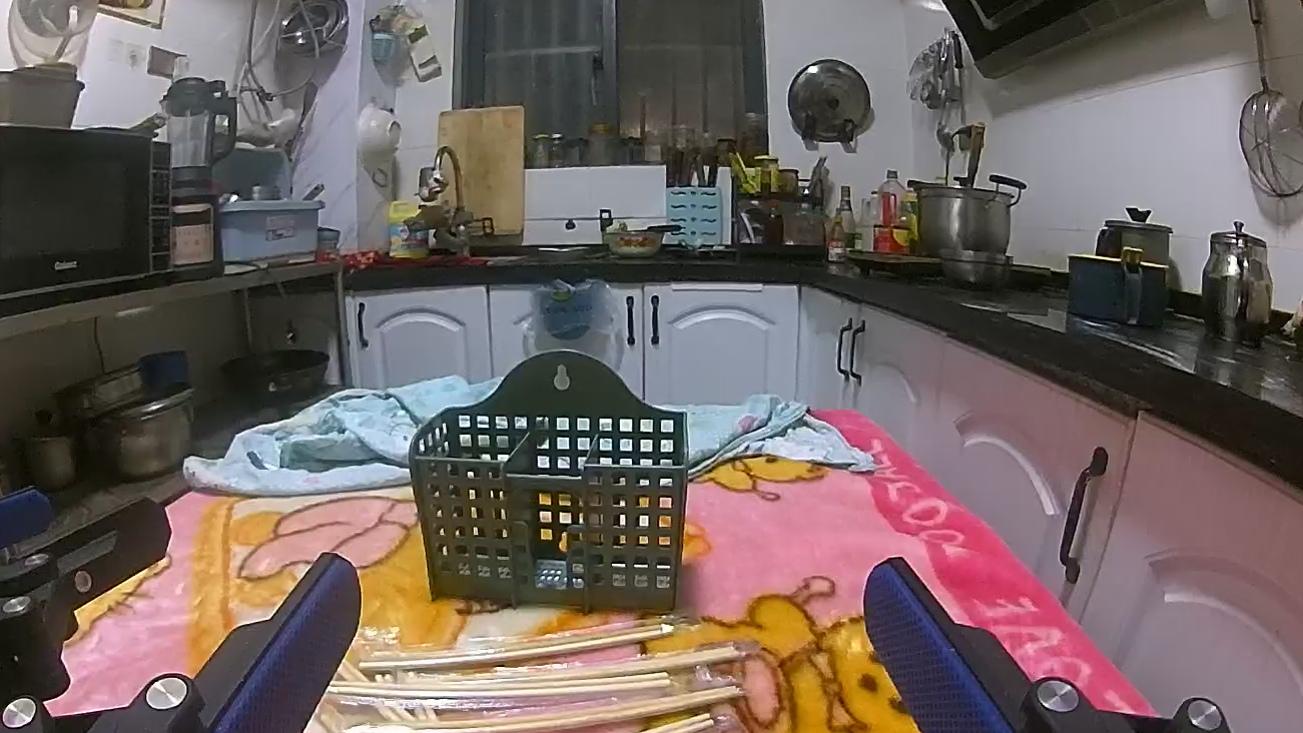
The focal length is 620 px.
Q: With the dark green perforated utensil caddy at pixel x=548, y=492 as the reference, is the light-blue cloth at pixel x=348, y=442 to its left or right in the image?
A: left
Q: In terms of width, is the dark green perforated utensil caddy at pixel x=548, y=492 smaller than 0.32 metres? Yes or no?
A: yes
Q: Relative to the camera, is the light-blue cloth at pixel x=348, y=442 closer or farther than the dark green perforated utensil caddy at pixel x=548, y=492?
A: farther
